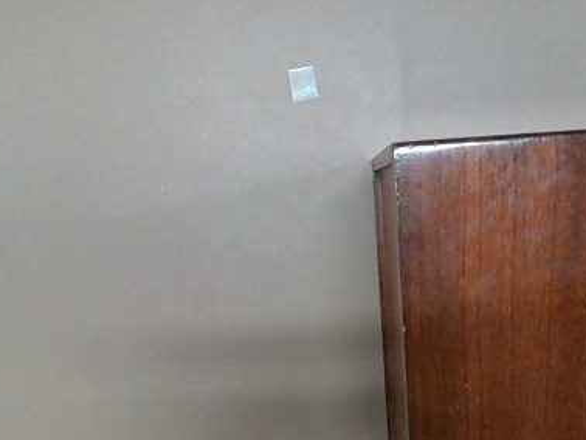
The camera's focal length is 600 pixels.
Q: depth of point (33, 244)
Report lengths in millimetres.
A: 585
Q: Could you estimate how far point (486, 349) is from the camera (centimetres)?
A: 35.9
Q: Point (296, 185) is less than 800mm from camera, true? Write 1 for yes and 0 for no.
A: 1
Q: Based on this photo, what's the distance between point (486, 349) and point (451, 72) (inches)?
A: 11.5
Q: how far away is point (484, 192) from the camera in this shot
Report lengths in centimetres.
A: 35.6
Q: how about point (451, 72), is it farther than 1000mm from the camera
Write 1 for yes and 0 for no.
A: 0
